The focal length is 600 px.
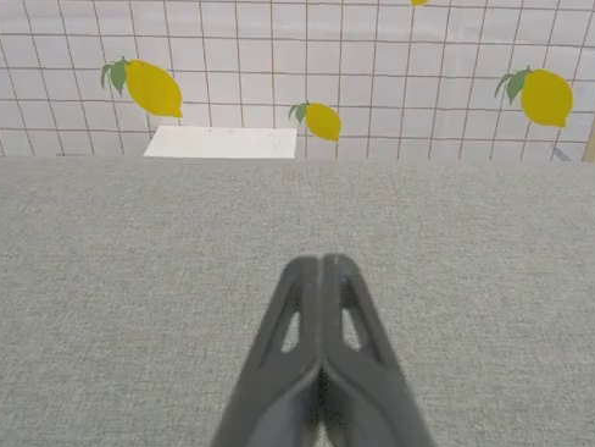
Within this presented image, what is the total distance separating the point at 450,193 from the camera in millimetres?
378

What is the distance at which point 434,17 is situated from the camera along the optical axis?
847 millimetres

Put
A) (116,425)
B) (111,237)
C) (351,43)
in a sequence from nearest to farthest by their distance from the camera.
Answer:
(116,425), (111,237), (351,43)

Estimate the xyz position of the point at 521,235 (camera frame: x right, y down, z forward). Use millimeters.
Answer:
(127, 6, 340)

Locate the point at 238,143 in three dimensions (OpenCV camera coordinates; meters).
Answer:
(-0.090, -0.124, 0.920)

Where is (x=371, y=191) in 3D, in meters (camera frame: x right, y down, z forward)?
(0.047, -0.021, 0.382)

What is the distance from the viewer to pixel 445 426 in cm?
23.1

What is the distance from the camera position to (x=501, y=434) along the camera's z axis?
0.23m

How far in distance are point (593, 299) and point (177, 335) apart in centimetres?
20.2

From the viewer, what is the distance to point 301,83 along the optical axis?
91.1 centimetres

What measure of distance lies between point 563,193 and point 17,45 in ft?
2.69

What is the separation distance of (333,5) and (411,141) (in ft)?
0.81

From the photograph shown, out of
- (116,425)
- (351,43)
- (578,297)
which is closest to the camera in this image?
(116,425)

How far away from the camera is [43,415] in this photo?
0.786 ft

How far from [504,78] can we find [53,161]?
0.69m

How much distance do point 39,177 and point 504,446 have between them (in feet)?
1.10

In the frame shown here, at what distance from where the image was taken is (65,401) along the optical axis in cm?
24.5

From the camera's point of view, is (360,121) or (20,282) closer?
(20,282)

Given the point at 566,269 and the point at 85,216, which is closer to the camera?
the point at 566,269

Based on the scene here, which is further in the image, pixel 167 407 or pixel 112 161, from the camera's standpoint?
pixel 112 161

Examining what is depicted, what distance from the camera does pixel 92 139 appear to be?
971mm

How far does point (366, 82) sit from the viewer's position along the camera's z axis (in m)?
0.90

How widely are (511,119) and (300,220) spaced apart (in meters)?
0.68
